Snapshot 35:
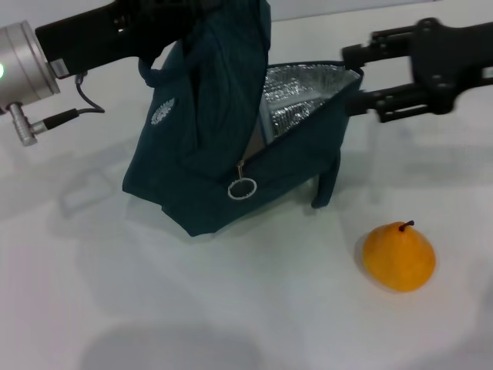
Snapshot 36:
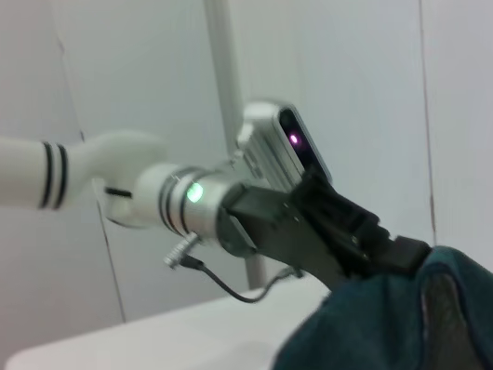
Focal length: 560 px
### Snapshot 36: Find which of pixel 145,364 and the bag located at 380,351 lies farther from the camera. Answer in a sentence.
The more distant is pixel 145,364.

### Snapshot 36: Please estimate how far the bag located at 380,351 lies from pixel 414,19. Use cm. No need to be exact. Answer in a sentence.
My estimate is 43 centimeters.

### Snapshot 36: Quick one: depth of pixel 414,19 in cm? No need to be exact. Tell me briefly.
Approximately 61 centimeters.

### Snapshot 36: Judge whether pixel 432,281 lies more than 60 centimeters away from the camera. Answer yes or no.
No

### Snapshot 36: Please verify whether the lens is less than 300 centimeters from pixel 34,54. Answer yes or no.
Yes

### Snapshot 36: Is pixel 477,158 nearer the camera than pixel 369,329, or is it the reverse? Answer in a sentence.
Pixel 369,329 is closer to the camera.

